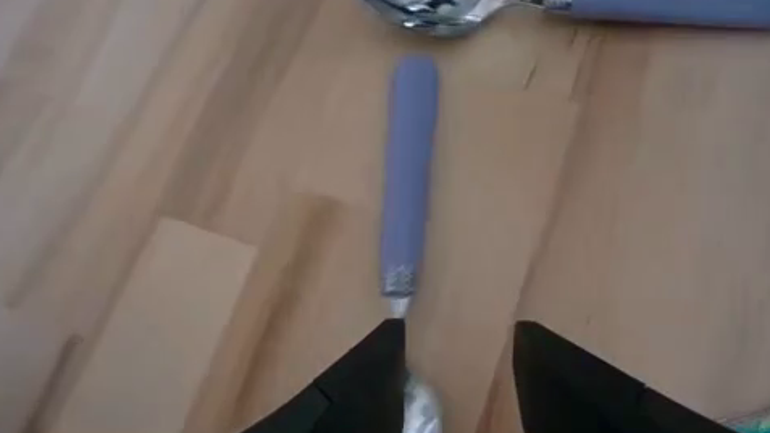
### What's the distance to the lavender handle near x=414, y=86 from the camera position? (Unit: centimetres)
19.9

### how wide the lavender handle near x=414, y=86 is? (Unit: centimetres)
1.6

